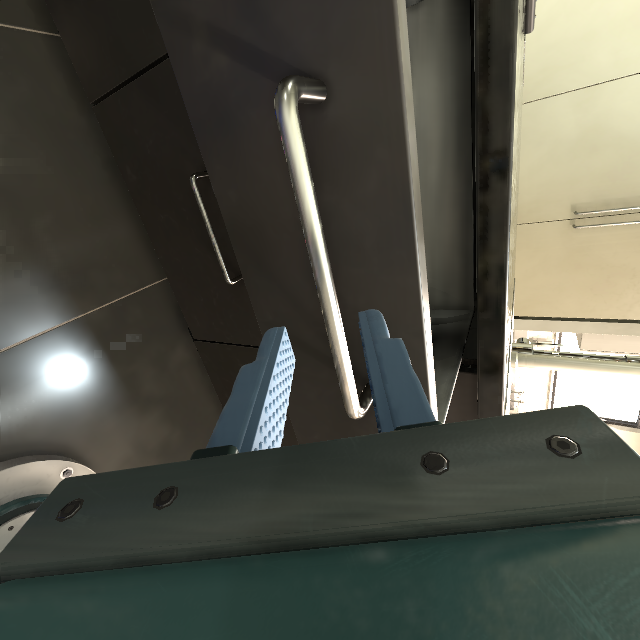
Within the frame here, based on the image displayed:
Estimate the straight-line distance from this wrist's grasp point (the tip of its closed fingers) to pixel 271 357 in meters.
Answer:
0.035

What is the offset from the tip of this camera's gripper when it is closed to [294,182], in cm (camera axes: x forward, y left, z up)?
(2.2, 1.7, 8.3)

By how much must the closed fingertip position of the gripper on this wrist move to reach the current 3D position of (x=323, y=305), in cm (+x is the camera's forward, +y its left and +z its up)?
(5.3, 0.0, 1.7)

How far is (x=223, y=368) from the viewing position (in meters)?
0.954

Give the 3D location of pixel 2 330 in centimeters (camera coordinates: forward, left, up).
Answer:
(67.9, 67.8, -2.2)

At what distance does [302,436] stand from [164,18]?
0.381m

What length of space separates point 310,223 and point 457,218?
52.7 centimetres

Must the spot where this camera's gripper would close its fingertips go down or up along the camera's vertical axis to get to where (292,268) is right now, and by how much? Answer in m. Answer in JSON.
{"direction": "up", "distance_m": 0.050}

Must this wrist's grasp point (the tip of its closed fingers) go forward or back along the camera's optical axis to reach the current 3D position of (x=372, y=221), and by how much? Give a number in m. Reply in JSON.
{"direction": "forward", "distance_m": 0.056}

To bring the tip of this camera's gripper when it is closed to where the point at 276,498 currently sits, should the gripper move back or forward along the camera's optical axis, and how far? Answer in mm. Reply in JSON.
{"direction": "back", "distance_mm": 97}

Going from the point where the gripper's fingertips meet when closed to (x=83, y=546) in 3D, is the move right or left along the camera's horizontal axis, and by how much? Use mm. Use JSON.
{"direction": "left", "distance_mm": 44}

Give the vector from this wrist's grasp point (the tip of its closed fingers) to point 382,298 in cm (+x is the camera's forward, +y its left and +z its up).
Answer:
(8.0, -4.3, 2.4)

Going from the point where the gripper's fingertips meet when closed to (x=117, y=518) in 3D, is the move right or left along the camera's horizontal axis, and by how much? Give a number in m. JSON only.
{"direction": "left", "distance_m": 0.040}

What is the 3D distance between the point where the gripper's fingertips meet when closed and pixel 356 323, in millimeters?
105

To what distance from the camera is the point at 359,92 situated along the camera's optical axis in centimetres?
17.8

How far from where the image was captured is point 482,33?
0.335 meters

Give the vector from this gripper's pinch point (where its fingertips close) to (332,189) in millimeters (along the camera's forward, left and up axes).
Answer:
(59, -6, 95)

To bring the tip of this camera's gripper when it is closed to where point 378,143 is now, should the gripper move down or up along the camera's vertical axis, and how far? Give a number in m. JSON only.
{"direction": "up", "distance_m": 0.111}

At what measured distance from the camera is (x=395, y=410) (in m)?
0.085
